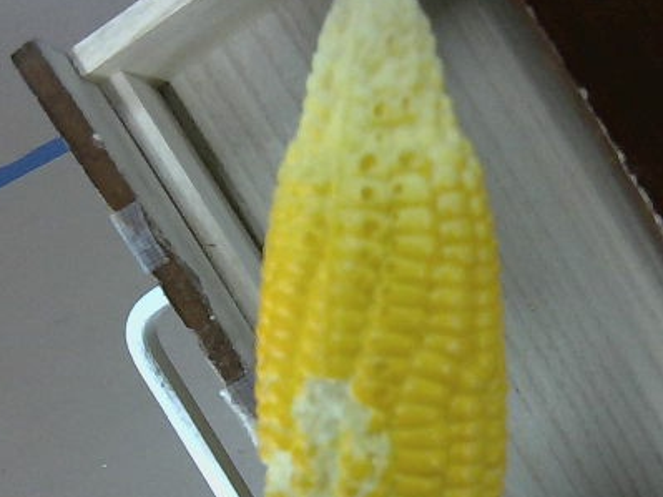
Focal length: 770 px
Checking: how far is the spot at pixel (336,10) from my camera right now?
(a) 2.3 inches (b) 1.5 inches (c) 5.4 inches (d) 3.5 inches
-> c
Estimate the camera's range to the spot at pixel (429,137).
(a) 4.9 inches (b) 8.6 inches (c) 15.0 inches
-> a
Give the depth of the spot at pixel (90,0) relative to the camera.
(a) 32.9 inches (b) 65.4 inches (c) 129.8 inches (d) 16.6 inches
-> d
What distance is the spot at pixel (210,225) from the camera at?
(a) 4.5 inches (b) 2.9 inches (c) 6.8 inches (d) 10.4 inches
-> d
Identify whichever of the spot at pixel (577,27) and the spot at pixel (635,434) lies farther from the camera.
(a) the spot at pixel (635,434) (b) the spot at pixel (577,27)
-> a
I need the actual distance from the spot at pixel (210,225) to the spot at pixel (635,434), not the on-screen one.
(a) 4.7 inches (b) 2.0 inches (c) 7.1 inches (d) 3.1 inches
-> c
What's the camera's distance to the spot at pixel (574,300)?
(a) 11.6 inches (b) 5.9 inches
-> a
Not the pixel distance, the real one: how far is the spot at pixel (429,137) from the spot at pixel (90,0)?
(a) 13.8 inches (b) 30.2 inches (c) 6.3 inches (d) 66.1 inches
-> a
